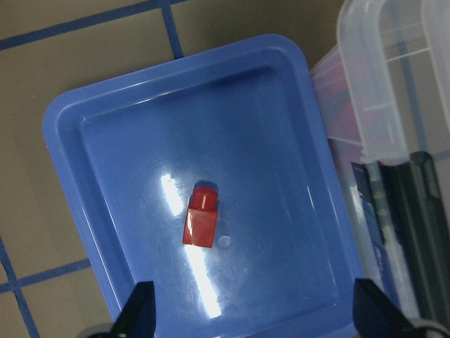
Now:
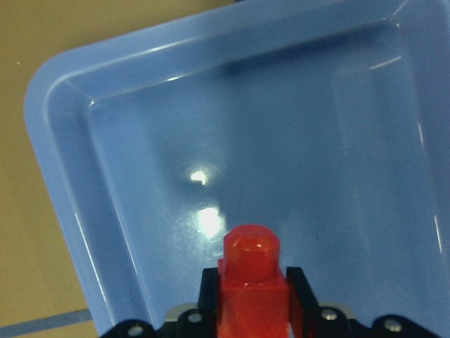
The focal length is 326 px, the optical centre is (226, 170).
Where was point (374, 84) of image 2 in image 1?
[264, 104]
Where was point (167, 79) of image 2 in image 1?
[134, 103]
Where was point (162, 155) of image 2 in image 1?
[131, 153]
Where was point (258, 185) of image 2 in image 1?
[195, 169]
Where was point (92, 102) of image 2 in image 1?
[84, 119]
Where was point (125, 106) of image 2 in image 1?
[106, 121]
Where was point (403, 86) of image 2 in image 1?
[282, 105]
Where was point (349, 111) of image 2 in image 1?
[250, 121]
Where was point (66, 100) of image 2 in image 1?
[68, 118]
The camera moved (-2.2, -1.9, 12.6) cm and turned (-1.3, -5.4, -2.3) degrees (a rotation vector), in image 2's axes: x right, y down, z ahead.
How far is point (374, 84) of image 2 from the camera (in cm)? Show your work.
Match in image 1: (264, 104)
Lens distortion: small
With the camera's turn undone = (264, 104) rotated by (1.3, 5.4, 2.3) degrees = (299, 97)
Shift in x = 299 - 374 = -75 px
Pixels from centre = 299 - 226 = 73 px
Depth = (focal length × move right - pixels from centre × move ahead) / shift = (326 × (-2.2) - 73 × 12.6) / (-75) = (-717.2 - 919.8) / (-75) = -1637 / (-75) = 21.8 cm
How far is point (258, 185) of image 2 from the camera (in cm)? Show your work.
Match in image 1: (195, 169)
Lens distortion: small
With the camera's turn undone = (195, 169) rotated by (1.3, 5.4, 2.3) degrees = (226, 161)
Shift in x = 226 - 258 = -32 px
Pixels from centre = 226 - 226 = 0 px
Depth = (focal length × move right - pixels from centre × move ahead) / shift = (326 × (-2.2) - 0 × 12.6) / (-32) = (-717.2 - 0) / (-32) = -717.2 / (-32) = 22.4 cm
